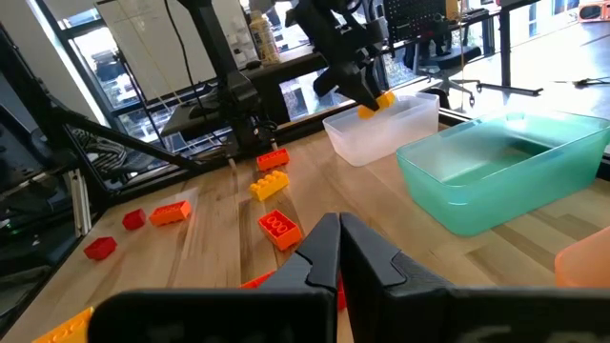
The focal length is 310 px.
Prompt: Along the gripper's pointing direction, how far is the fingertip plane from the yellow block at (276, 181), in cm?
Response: Still 40.2 cm.

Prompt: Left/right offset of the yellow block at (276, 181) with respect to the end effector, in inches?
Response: 2.8 in left.

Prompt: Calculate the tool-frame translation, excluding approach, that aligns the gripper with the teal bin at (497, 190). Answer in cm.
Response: You'd move 16.5 cm right and 6.3 cm down.

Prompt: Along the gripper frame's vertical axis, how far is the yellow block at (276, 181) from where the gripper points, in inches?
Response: Move 5.8 in down.

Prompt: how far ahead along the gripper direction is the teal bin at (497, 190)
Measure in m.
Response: 0.172 m or so.

